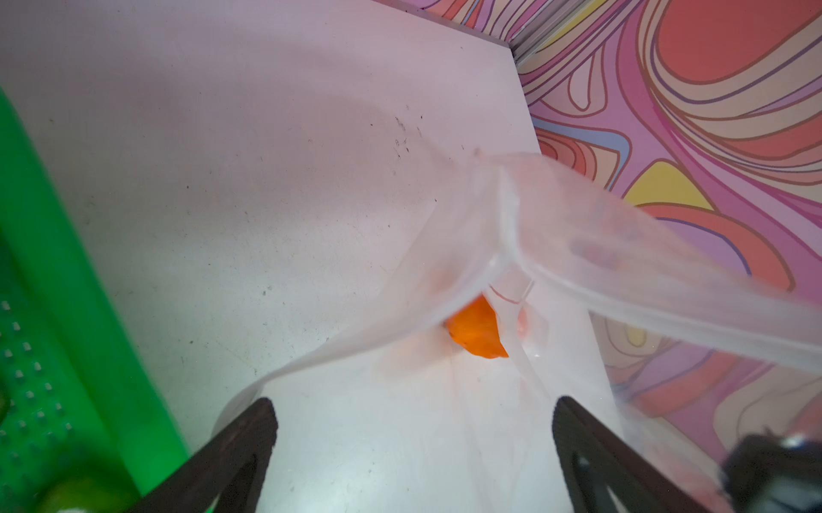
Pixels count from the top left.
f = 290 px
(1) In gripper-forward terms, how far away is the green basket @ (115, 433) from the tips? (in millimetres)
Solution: 9 mm.
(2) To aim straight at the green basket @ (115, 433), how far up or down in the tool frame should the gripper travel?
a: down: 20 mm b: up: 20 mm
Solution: a
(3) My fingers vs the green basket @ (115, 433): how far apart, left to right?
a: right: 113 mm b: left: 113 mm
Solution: b
